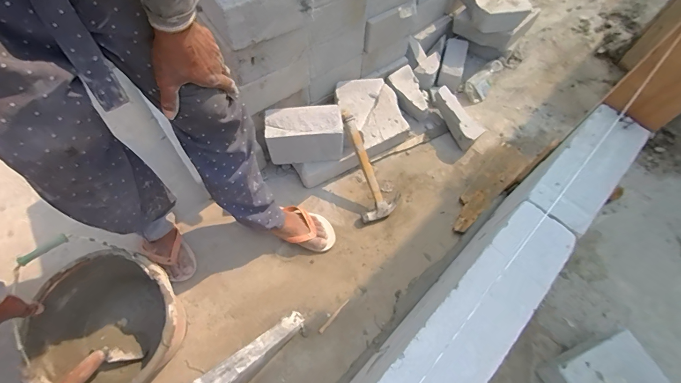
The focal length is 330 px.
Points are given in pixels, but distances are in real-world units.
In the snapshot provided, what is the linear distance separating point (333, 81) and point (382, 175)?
0.329m

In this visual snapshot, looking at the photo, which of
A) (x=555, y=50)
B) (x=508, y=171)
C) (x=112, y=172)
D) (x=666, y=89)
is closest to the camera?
(x=112, y=172)

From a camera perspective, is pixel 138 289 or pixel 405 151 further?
pixel 405 151

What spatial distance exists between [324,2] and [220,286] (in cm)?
75.5

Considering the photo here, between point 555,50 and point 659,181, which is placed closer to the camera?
point 659,181

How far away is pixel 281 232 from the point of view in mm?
886

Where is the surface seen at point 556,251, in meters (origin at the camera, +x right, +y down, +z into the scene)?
(0.331, 0.092, 0.506)

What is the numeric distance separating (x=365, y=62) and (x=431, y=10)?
16.65 inches

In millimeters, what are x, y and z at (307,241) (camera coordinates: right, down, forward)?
(-90, 136, 900)

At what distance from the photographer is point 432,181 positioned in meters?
1.046

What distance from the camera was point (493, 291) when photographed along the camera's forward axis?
47.4 cm

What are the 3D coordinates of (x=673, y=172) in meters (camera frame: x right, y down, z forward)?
(1.123, -0.066, 1.114)

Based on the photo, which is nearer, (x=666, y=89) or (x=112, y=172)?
(x=112, y=172)

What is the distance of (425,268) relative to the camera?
2.978 feet

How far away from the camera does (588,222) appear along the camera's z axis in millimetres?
529

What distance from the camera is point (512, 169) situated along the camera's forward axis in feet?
3.430

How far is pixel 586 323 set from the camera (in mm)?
858

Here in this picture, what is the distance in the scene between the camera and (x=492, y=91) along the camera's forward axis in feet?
4.117

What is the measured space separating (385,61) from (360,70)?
0.118 meters

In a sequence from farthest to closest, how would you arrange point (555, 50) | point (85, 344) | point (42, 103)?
point (555, 50) → point (85, 344) → point (42, 103)

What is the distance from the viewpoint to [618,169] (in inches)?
22.91

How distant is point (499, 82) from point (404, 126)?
0.524m

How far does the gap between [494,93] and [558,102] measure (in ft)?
0.806
